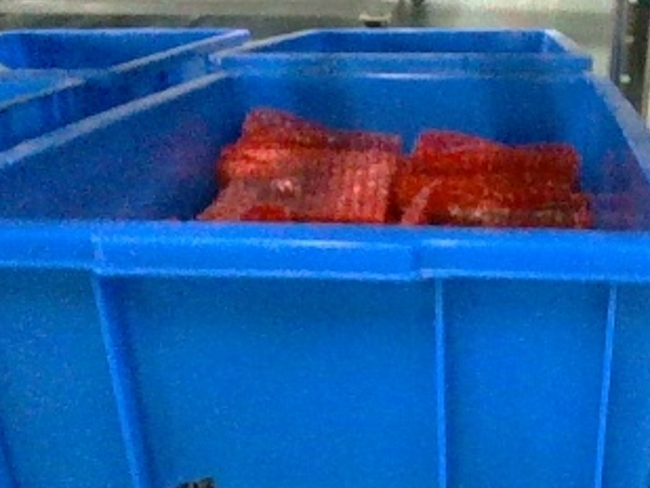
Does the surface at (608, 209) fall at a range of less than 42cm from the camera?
no
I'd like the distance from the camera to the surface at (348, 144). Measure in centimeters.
73.6cm
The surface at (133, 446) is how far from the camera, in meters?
0.366m
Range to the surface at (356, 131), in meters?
0.784m
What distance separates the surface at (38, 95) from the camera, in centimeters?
72.8cm
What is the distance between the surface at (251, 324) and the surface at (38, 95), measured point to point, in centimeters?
45.9cm
